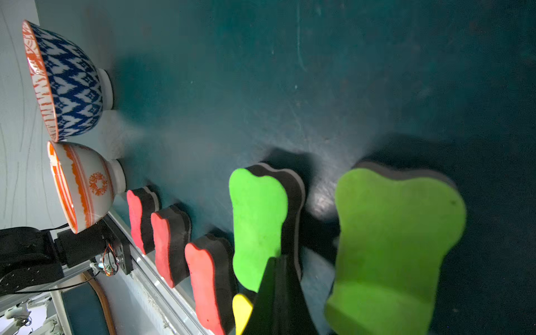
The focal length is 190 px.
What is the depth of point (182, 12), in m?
0.135
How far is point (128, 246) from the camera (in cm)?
31.3
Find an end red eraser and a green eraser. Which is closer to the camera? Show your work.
End red eraser: at (170, 220), depth ≈ 17.0 cm
Green eraser: at (401, 211), depth ≈ 5.8 cm
Comparison: 5.8 < 17.0
Closer: green eraser
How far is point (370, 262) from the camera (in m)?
0.064
